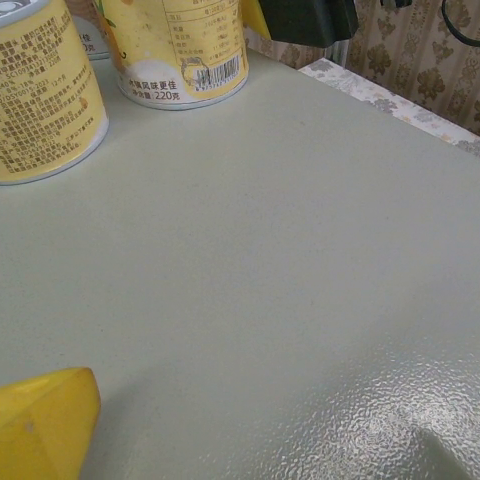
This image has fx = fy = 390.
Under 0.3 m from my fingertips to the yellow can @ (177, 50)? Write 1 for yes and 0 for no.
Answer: 1
